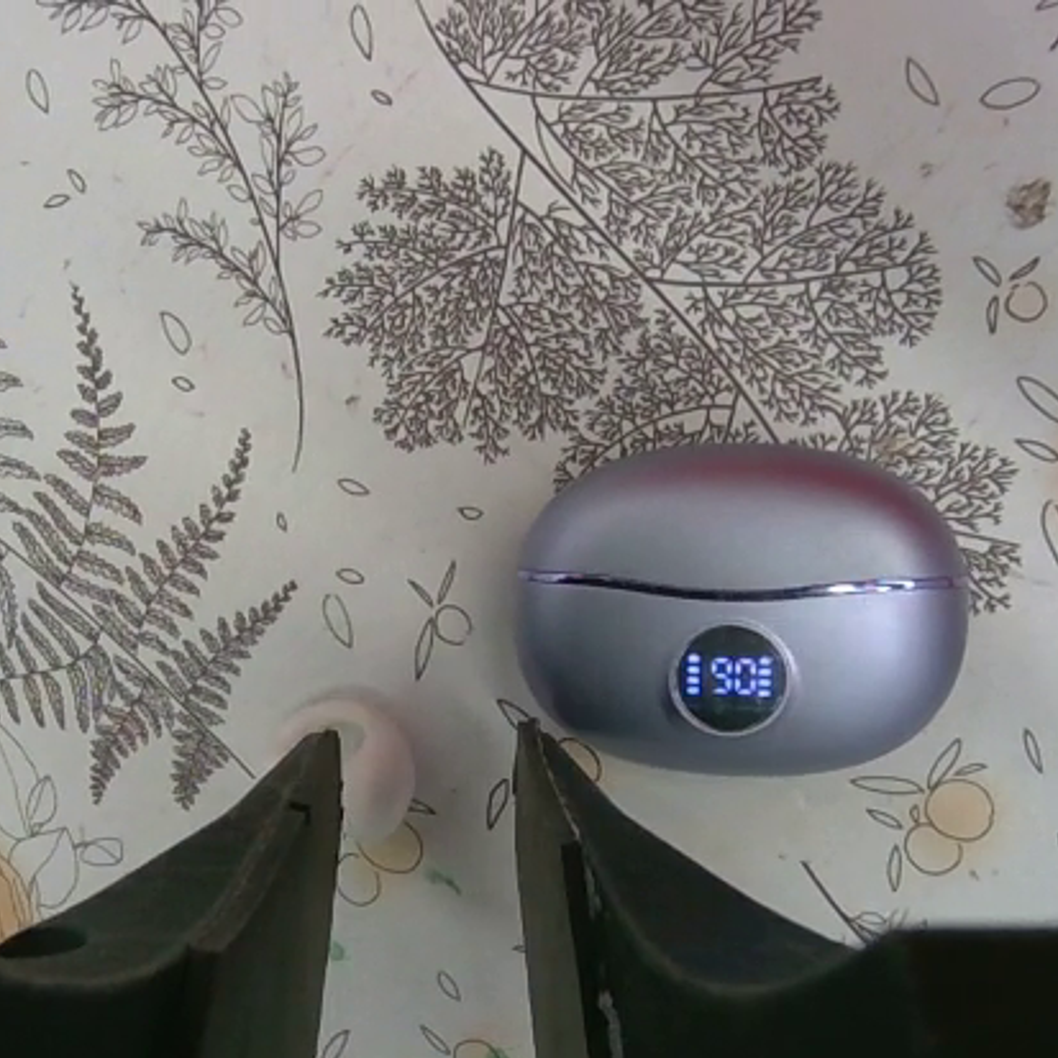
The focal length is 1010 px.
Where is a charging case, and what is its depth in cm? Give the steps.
Location: (739, 608)
Edge pixels: (518, 610), (967, 610)
Apparent size = 967 − 518 = 449 px
True size ≈ 6.0 cm
Distance from the camera = focal length × true size ÷ apparent size = 1010 × 6.0 ÷ 449 = 13.5 cm
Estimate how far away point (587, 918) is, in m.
0.084
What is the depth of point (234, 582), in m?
0.184
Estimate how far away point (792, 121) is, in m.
0.151
